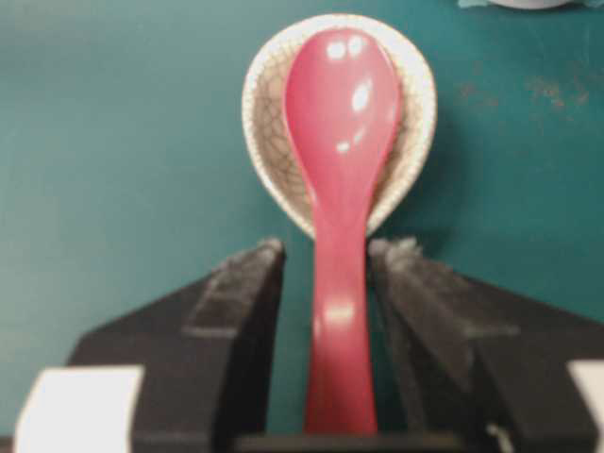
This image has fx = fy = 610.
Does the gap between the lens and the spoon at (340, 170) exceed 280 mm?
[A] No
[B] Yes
A
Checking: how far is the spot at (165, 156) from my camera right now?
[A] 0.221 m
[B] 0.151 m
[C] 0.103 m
A
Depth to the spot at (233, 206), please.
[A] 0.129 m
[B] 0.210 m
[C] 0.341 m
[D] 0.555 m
B
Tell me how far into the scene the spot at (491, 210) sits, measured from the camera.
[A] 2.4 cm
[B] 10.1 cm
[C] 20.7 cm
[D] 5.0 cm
C
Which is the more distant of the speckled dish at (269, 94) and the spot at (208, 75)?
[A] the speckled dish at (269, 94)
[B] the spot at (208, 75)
B
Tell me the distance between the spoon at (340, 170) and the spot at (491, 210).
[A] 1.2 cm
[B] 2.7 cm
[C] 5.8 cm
C
